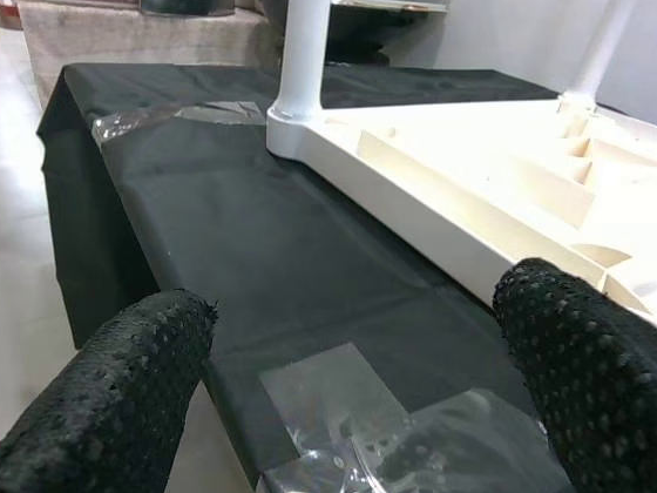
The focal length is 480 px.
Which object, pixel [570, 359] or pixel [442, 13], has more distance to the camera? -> Pixel [442, 13].
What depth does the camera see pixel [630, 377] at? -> 6 centimetres.
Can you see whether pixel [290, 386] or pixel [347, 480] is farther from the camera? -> Pixel [290, 386].
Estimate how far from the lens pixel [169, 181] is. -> 36 centimetres.
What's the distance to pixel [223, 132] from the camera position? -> 45 centimetres.
